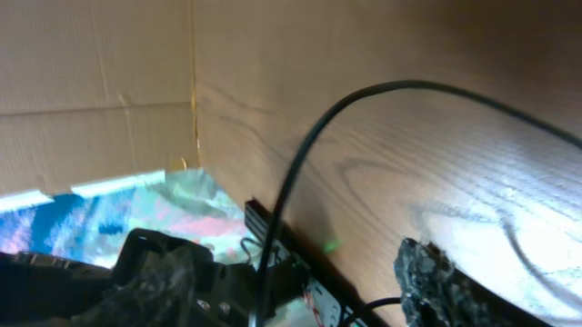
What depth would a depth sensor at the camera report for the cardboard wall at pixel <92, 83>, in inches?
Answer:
27.1 in
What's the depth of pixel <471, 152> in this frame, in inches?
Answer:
9.8 in
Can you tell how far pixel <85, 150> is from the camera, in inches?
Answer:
29.2 in
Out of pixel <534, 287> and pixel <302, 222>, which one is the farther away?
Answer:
Pixel <302, 222>
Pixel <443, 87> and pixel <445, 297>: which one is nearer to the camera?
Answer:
Pixel <445, 297>
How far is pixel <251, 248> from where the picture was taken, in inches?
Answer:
24.4 in
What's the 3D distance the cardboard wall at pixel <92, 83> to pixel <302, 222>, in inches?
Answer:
23.6 in
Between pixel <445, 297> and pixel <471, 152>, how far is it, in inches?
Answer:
8.8 in
